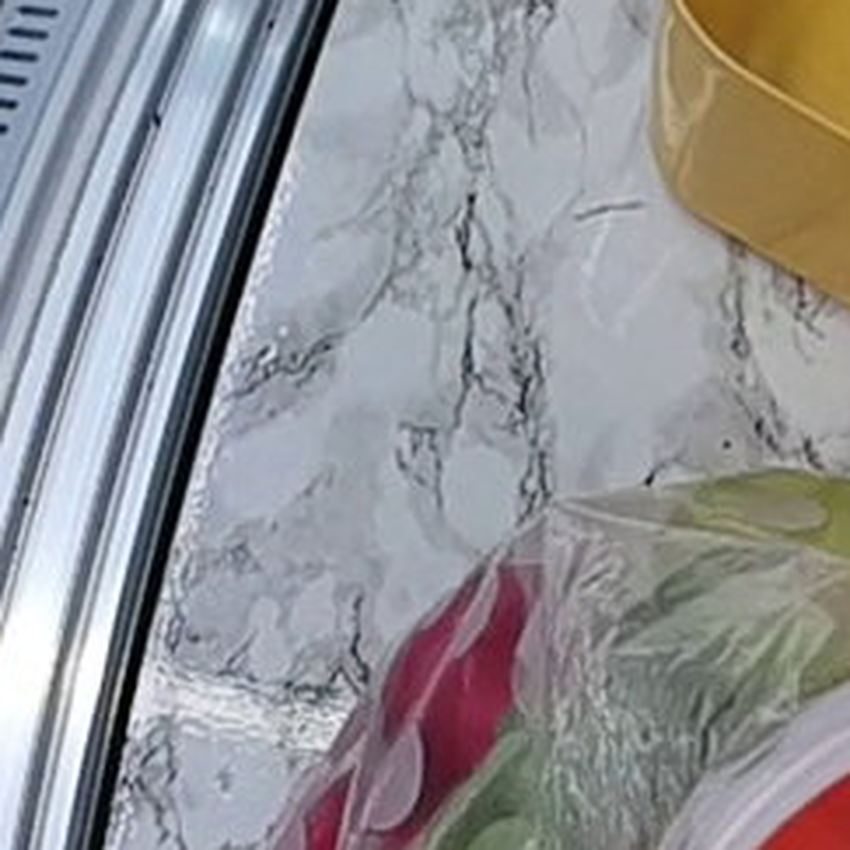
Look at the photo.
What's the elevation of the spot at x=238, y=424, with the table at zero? approximately 0 millimeters
